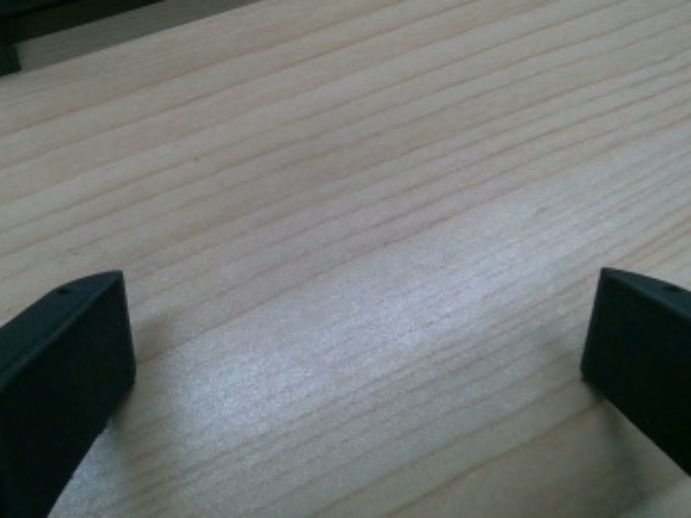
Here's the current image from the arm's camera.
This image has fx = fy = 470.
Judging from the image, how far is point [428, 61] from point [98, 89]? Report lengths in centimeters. 9.6 centimeters.
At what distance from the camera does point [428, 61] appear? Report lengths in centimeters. 13.9 centimeters.
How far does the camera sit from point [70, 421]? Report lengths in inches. 2.5 inches.
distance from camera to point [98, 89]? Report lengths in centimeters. 12.8 centimeters.
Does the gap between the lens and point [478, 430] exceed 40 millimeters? Yes.
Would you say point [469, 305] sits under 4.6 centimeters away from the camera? No.
